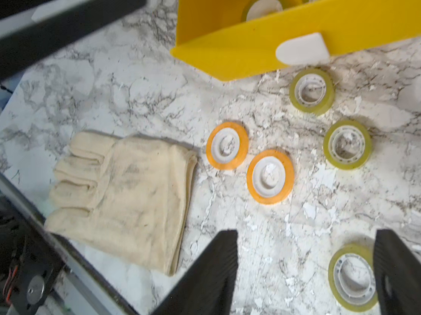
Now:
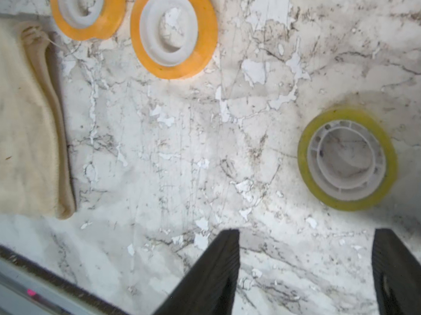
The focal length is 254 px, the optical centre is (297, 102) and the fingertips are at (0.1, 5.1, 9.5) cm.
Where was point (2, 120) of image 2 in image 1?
[151, 200]
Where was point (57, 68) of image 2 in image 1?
[195, 177]
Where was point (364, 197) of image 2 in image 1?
[362, 304]
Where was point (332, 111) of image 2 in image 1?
[350, 247]
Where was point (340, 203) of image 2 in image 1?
[348, 305]
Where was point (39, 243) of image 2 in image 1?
[140, 291]
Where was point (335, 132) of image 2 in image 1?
[350, 259]
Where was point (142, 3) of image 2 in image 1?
[258, 159]
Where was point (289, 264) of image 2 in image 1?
out of view
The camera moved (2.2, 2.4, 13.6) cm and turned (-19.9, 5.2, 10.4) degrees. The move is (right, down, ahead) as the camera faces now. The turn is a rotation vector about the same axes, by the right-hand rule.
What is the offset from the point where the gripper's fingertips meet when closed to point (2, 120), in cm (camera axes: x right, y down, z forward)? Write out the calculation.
In image 1: (151, 200)
Lens distortion: small
Corrected for the turn = (151, 200) rotated by (19.9, -5.2, -10.4) degrees = (145, 136)
Disparity in x = 145 - 2 = 143 px
Pixels from centre = 145 - 297 = -152 px
Depth = (focal length × move right - pixels from centre × move ahead) / disparity = (254 × 2.2 - (-152) × 13.6) / 143 = (558.8 - (-2067.2)) / 143 = 2626 / 143 = 18.4 cm
Right of the camera ≈ -21.5 cm
Down from the camera ≈ 1.2 cm
Offset = (right, down, depth) - fingertips = (-21.5, 1.2, 18.4) - (0.1, 5.1, 9.5) = (-21.6, -3.9, 8.9) cm
Between the fingers? no
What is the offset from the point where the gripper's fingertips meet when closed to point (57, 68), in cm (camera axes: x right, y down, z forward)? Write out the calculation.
In image 1: (195, 177)
Lens distortion: small
Corrected for the turn = (195, 177) rotated by (19.9, -5.2, -10.4) degrees = (181, 107)
Disparity in x = 181 - 57 = 124 px
Pixels from centre = 181 - 297 = -116 px
Depth = (focal length × move right - pixels from centre × move ahead) / disparity = (254 × 2.2 - (-116) × 13.6) / 124 = (558.8 - (-1577.6)) / 124 = 2136.4 / 124 = 17.2 cm
Right of the camera ≈ -16.4 cm
Down from the camera ≈ -2.2 cm
Offset = (right, down, depth) - fingertips = (-16.4, -2.2, 17.2) - (0.1, 5.1, 9.5) = (-16.5, -7.3, 7.7) cm
Between the fingers? no
